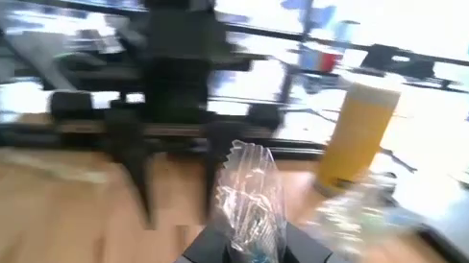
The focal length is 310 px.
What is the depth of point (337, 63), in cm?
229.8
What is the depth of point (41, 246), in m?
0.38
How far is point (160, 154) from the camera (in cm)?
63.2
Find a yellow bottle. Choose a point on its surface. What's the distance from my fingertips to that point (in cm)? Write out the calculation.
Where the fingertips would meet: at (251, 225), depth ~ 10.9 cm
Yellow bottle: at (373, 94), depth ~ 49.2 cm
Ahead = object depth - fingertip depth = 49.2 - 10.9 = 38.3 cm
Right of the fingertips ~ 23.2 cm
Down from the fingertips ~ -14.2 cm
Straight-line distance = sqrt(ahead**2 + right**2 + down**2) = sqrt(38.3**2 + 23.2**2 + (-14.2)**2) = 47.0 cm
